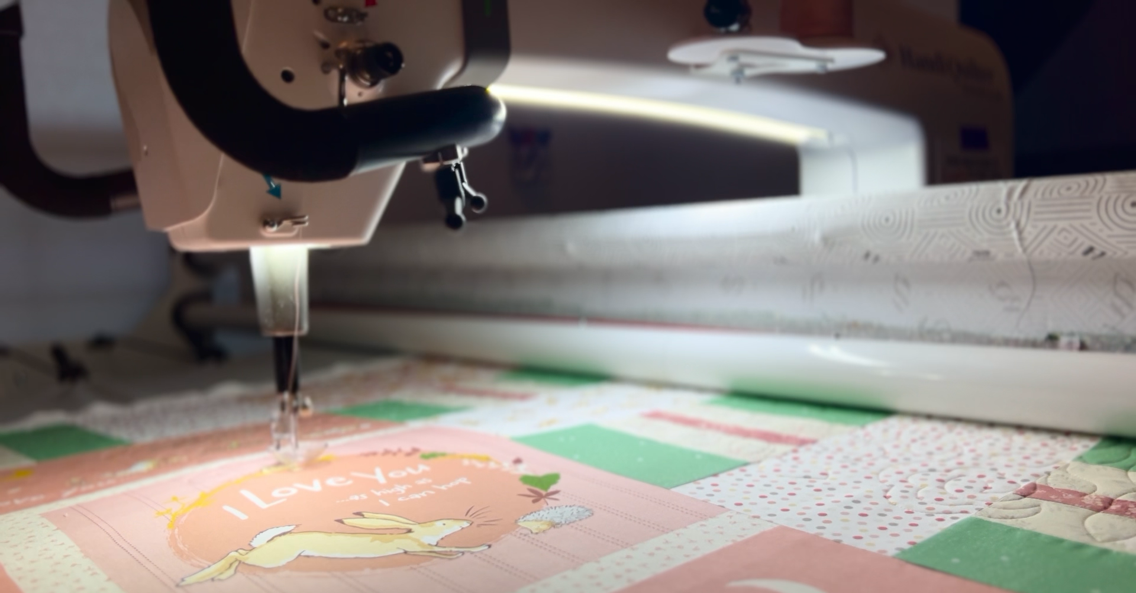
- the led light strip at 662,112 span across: 1 cm
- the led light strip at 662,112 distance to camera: 67 cm
